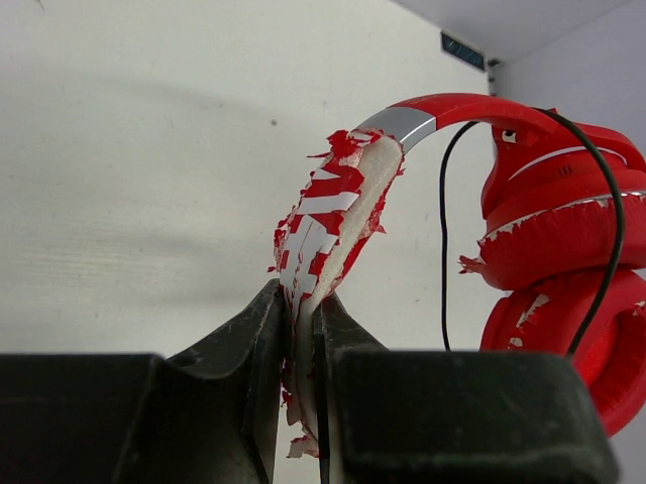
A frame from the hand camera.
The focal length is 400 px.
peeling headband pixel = 338,201
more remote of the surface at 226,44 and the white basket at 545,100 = No white basket in this image.
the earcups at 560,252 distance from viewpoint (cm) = 15
